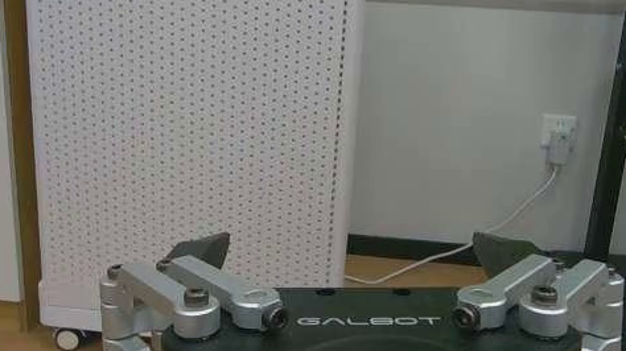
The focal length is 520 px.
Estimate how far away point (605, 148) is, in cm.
121.3
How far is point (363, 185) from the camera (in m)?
1.41
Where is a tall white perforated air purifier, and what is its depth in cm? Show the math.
Location: (193, 37)
Edge pixels: (31, 63), (358, 63)
Span in pixels = 358 − 31 = 327 px
True span ≈ 54.4 cm
Depth = focal length × true span ÷ span in pixels = 520 × 54.4 ÷ 327 = 86.5 cm
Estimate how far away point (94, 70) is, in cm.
85.5
